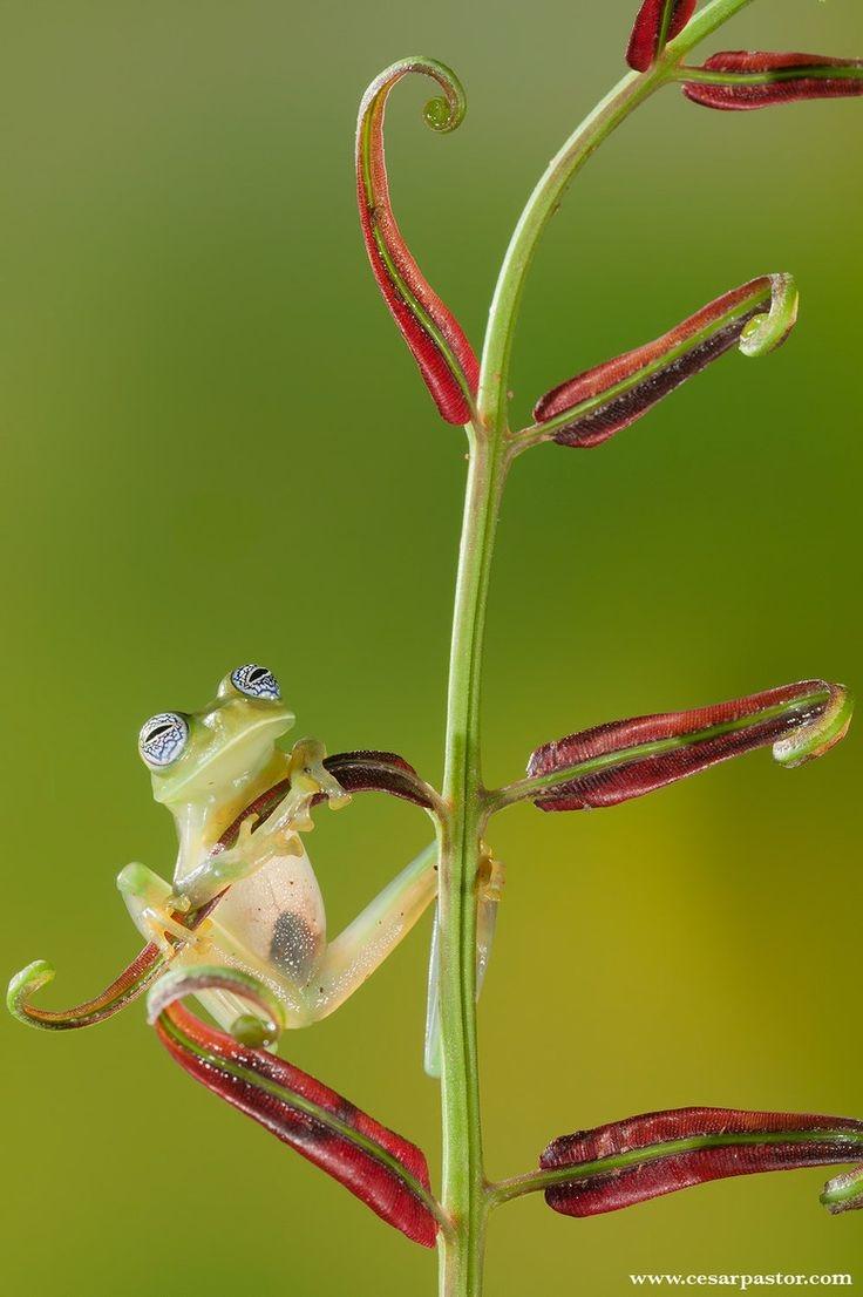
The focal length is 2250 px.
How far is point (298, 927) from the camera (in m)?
0.20
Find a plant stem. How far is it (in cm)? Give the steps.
Pixel: (463, 876)
Endpoints: (457, 1291), (476, 435)
Span in the image = sqrt((476 - 457)^2 + (1291 - 435)^2) = 856 px
True span ≈ 6.5 cm
Distance = focal length * true span / span in the image = 2250 * 6.5 / 856 = 17.1 cm
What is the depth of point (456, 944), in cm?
17.2
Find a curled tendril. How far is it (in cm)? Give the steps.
Pixel: (393, 251)
Endpoints: (388, 69), (448, 422)
Span in the image = sqrt((448 - 388)^2 + (422 - 69)^2) = 358 px
True span ≈ 2.7 cm
Distance = focal length * true span / span in the image = 2250 * 2.7 / 358 = 17.0 cm
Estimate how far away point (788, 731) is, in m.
0.17
